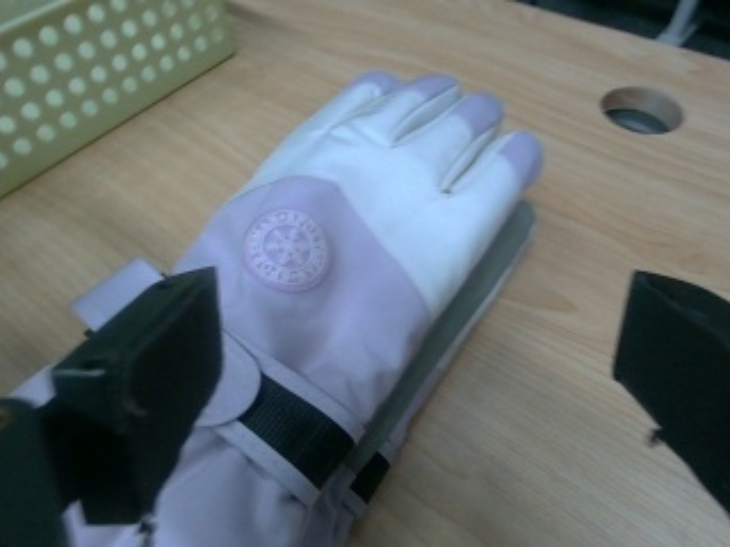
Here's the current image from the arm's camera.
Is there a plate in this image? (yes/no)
No.
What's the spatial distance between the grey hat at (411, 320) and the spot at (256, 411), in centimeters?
There isn't a grey hat in this view.
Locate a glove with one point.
(366, 217)
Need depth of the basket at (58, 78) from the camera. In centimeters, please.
28.2 centimeters.
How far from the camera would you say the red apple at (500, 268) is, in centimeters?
This image doesn't seem to have a red apple in it.
